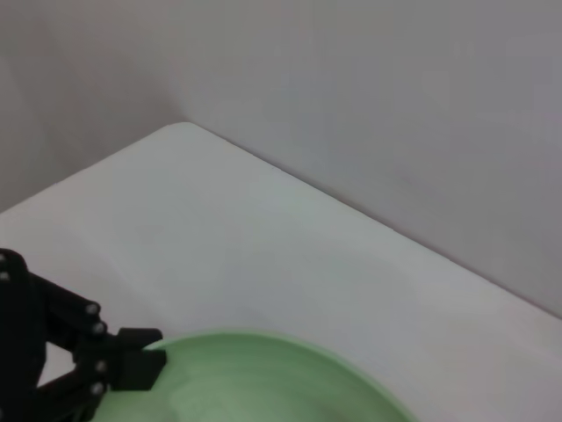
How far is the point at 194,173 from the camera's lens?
0.622 meters

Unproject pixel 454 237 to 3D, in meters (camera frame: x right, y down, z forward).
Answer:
(0.145, 0.022, 0.464)

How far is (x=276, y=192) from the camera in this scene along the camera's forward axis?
577 millimetres

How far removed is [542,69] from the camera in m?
0.326

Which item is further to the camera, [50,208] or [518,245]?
[50,208]

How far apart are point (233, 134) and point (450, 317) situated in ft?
1.096

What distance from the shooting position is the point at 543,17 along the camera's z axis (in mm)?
307

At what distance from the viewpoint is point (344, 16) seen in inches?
15.97

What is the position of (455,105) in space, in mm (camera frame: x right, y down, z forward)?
(121, -77, 385)

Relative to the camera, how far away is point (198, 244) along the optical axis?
0.526 metres

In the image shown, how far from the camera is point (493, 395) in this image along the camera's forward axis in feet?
1.230

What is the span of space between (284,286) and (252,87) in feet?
0.689

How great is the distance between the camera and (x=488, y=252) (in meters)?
0.444

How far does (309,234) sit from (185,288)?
0.424 feet

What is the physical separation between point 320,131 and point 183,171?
19.3 centimetres

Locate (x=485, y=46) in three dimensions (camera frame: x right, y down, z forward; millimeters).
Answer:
(126, -106, 343)

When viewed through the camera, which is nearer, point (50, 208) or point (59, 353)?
point (59, 353)

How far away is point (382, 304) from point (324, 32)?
228 millimetres

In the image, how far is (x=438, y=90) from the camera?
15.27 inches

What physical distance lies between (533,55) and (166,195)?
1.309ft
